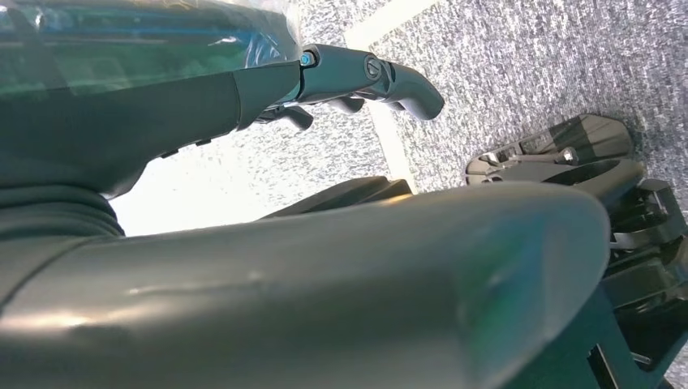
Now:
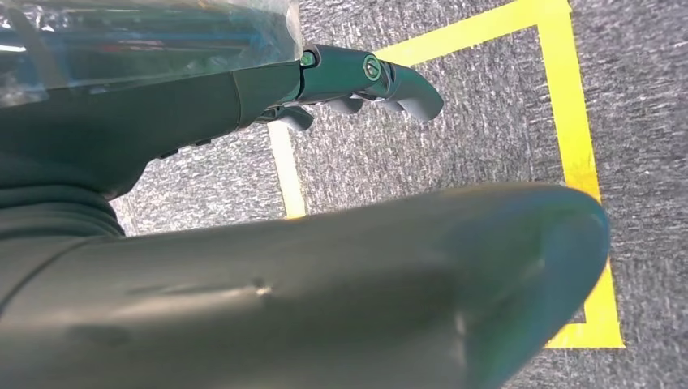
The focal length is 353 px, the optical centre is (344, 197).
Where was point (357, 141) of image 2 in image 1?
[455, 66]
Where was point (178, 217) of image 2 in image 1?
[288, 176]
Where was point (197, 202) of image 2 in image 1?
[302, 159]
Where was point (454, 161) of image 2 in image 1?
[584, 67]
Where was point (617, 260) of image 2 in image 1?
out of view
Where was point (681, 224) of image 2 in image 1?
out of view
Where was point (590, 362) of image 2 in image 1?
out of view
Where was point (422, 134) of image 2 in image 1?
[536, 42]
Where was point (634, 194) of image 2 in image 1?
out of view
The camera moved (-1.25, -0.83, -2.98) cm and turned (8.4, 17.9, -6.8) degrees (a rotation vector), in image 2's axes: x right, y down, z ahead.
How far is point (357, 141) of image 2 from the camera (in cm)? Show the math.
Match in image 1: (455, 66)
Lens distortion: small
With the camera's turn undone = (455, 66) rotated by (-8.4, -17.9, 6.8) degrees = (350, 134)
Shift in x = 350 - 357 = -7 px, too small to triangulate
Depth by eye ≈ 63.3 cm
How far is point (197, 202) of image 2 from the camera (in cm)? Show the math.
Match in image 1: (302, 159)
Lens distortion: small
With the camera's turn undone = (302, 159) rotated by (-8.4, -17.9, 6.8) degrees = (185, 198)
Shift in x = 185 - 197 = -12 px
Pixels from centre = 185 - 344 = -159 px
Depth = (focal length · move right - pixels from centre · move ahead) / shift = (353 · (-1.25) - (-159) · (-2.98)) / (-12) = (-441.25 - 473.82) / (-12) = -915.07 / (-12) = 76.3 cm
